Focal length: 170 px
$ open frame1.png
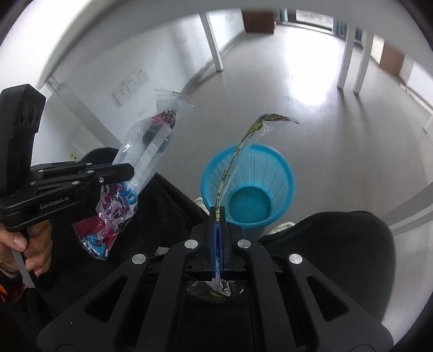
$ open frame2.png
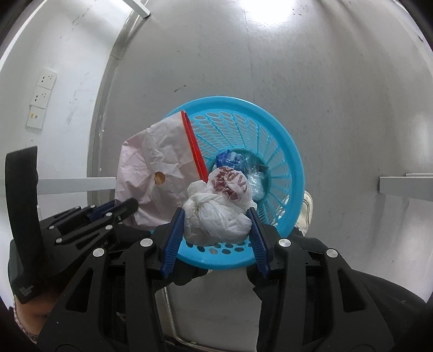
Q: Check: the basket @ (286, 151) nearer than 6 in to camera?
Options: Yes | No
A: No
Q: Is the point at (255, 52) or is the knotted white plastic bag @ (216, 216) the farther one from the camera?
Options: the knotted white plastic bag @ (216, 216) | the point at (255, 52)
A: the point at (255, 52)
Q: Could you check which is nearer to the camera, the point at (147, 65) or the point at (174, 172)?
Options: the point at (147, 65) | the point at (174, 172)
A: the point at (174, 172)
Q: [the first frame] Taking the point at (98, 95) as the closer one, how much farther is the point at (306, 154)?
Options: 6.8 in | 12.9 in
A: 6.8 in
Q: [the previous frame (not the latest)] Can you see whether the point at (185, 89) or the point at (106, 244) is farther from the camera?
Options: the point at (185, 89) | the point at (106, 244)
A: the point at (185, 89)
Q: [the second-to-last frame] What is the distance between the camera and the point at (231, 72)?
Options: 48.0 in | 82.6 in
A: 48.0 in
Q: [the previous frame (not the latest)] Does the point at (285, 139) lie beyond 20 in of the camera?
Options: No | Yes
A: Yes
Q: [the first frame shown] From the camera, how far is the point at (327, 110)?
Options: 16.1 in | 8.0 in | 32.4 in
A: 32.4 in
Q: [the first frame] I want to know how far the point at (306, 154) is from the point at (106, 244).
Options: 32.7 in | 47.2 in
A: 32.7 in
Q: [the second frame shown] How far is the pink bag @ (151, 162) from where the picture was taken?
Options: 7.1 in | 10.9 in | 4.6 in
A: 7.1 in
